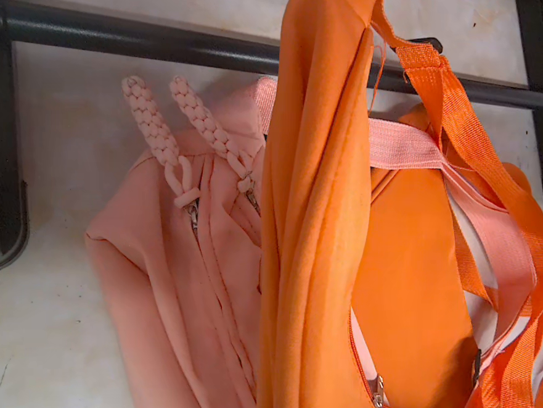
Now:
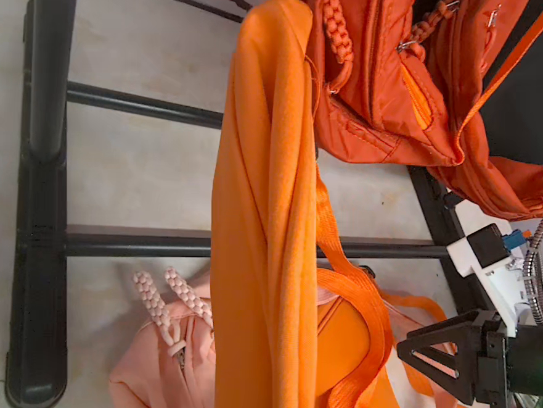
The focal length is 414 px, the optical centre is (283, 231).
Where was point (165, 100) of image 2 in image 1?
out of view
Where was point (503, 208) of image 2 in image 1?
out of view
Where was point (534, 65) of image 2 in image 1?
out of view
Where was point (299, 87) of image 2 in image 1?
moved
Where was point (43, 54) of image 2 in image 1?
out of view
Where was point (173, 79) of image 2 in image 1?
out of view
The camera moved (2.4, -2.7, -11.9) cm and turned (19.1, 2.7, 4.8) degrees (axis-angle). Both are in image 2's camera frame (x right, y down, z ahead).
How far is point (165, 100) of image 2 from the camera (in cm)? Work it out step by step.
Same point in image 1: out of view, so can't triangulate
Depth by eye: about 49.6 cm
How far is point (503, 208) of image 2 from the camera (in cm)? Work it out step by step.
Same point in image 1: out of view, so can't triangulate
Depth by eye: about 38.2 cm
